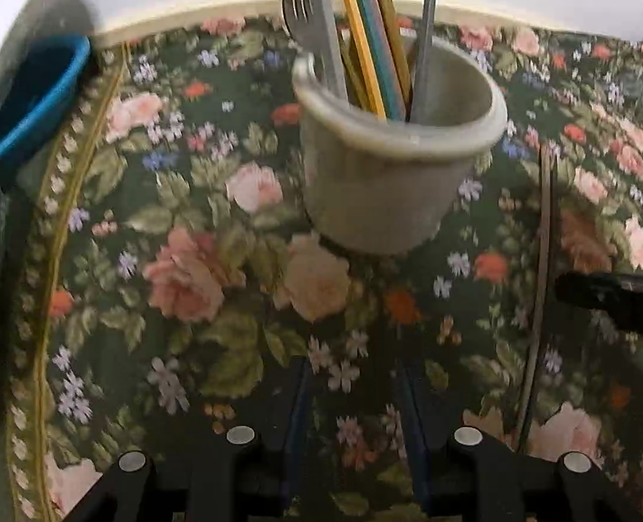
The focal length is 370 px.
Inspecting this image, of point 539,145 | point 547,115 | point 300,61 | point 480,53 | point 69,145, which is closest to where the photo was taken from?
point 300,61

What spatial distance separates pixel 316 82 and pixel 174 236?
122 mm

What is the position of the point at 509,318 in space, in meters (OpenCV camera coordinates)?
(0.106, 0.032, 0.186)

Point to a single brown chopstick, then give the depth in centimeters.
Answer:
(539, 308), 18.9 centimeters

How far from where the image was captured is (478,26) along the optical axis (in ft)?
1.039

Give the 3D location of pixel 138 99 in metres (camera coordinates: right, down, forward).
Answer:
(-0.159, -0.138, 0.262)

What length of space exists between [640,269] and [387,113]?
234 millimetres

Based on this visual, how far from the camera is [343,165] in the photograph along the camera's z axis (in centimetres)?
14.3

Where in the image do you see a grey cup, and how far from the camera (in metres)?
[391, 160], 0.126 metres

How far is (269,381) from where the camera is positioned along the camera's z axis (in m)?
0.167

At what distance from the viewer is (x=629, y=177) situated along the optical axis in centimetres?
24.9

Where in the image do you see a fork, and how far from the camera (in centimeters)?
(303, 12), 13.2 centimeters

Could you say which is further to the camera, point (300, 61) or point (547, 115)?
point (547, 115)

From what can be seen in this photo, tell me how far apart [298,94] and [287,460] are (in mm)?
124

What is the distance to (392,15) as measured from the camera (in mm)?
146

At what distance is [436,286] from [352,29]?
5.57 inches

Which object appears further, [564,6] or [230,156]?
[564,6]

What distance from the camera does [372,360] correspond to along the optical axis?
0.174 m

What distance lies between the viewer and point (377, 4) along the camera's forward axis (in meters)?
0.142

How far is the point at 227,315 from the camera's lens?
0.596 ft
